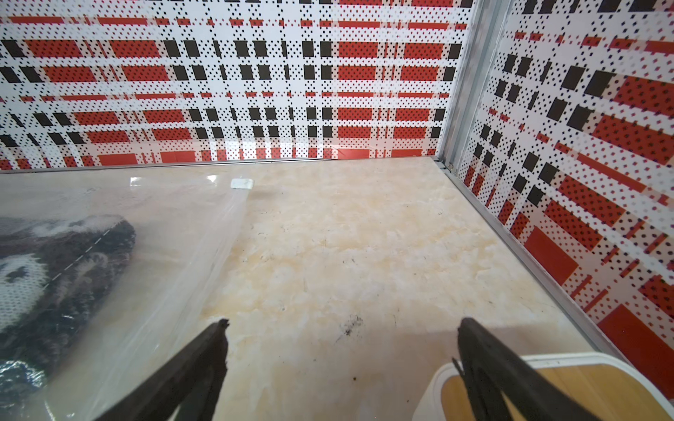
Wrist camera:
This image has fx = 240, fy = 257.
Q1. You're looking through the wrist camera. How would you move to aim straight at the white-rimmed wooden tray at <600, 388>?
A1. 152 mm right and 62 mm down in the gripper's frame.

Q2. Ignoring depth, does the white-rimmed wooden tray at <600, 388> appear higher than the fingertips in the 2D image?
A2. No.

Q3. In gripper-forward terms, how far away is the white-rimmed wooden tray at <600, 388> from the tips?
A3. Close to 18 mm.

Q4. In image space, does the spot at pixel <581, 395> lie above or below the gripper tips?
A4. The spot at pixel <581, 395> appears below the gripper tips in the image.

